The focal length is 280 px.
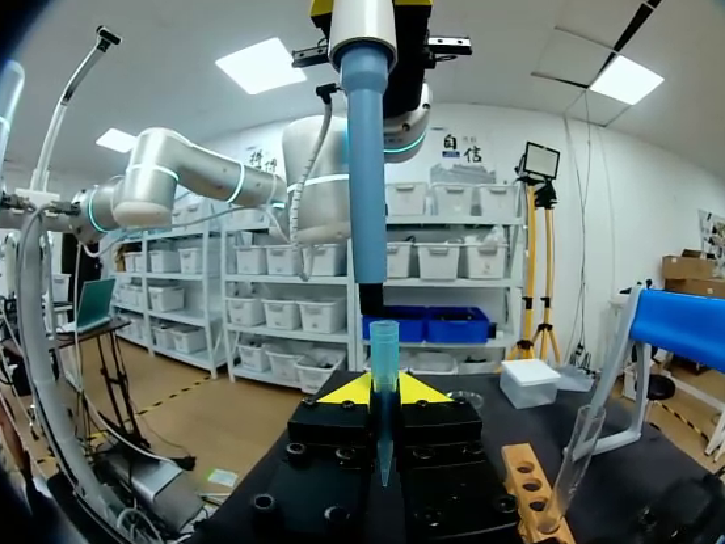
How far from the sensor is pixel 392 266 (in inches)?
71.36

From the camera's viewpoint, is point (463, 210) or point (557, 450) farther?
point (463, 210)

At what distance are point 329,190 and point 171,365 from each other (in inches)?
120.08

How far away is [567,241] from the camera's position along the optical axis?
78.85 inches

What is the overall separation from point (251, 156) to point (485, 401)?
309.5 centimetres

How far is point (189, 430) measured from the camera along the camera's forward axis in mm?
1329

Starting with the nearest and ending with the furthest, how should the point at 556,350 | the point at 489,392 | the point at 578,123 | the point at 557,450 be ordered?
the point at 557,450 → the point at 489,392 → the point at 556,350 → the point at 578,123

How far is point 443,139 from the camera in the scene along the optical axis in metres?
2.258

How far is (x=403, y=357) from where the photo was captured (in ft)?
6.815

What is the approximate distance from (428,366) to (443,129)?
6.849ft

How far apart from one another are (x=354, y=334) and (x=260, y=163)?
206.8 cm

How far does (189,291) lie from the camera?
2.880 metres

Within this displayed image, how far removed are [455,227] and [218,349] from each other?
2474 mm

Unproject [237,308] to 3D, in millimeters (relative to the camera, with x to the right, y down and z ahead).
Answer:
(-1031, 297, 2107)

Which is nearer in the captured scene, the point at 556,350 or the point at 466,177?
the point at 556,350

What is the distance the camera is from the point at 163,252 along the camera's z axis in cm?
239.9

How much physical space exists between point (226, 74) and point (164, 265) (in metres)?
1.987

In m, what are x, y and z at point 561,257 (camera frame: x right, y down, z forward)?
(1.782, -0.136, 2.019)

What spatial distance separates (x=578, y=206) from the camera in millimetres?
1963

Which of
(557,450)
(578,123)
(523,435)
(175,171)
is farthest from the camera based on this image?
(578,123)

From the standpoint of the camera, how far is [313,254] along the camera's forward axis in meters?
2.011

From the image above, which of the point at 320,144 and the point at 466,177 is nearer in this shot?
the point at 320,144

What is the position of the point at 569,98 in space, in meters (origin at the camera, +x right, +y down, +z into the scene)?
(1.883, -1.649, 1.649)
